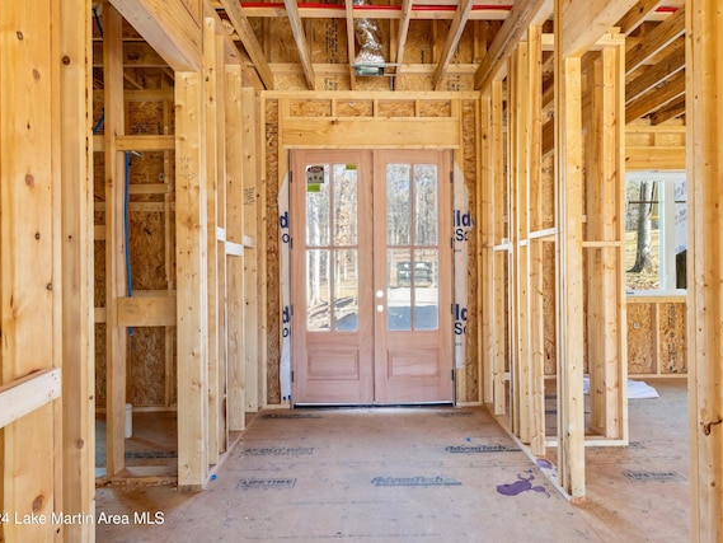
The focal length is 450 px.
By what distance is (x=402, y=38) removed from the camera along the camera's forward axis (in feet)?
11.8

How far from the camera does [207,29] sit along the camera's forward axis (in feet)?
9.49

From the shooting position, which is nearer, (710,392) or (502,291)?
(710,392)

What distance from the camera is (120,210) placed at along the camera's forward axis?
9.43 feet

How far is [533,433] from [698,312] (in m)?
1.84

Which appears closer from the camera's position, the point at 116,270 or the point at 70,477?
the point at 70,477

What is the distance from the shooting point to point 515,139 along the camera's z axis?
3400 mm

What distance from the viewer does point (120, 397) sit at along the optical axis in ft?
9.43

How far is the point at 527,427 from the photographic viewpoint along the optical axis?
333 cm

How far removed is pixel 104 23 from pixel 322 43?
2.18m

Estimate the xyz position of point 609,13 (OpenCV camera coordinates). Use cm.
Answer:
(118, -123, 211)

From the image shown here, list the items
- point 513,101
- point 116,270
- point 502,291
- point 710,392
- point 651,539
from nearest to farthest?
point 710,392 → point 651,539 → point 116,270 → point 513,101 → point 502,291

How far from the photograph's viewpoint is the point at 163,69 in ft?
14.4

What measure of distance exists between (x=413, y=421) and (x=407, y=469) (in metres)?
0.99

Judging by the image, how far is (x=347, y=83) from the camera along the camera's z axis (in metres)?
4.51

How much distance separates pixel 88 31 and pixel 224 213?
1581 millimetres

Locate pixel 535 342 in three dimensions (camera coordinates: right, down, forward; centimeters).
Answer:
(122, 50, 310)

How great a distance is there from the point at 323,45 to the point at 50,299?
384 cm

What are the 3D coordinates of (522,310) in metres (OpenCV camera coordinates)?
(1.20, 0.29, 3.29)

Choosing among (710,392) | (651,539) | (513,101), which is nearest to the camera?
(710,392)

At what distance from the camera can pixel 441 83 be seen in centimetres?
434

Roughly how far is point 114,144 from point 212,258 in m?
0.92

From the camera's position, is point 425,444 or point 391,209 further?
point 391,209
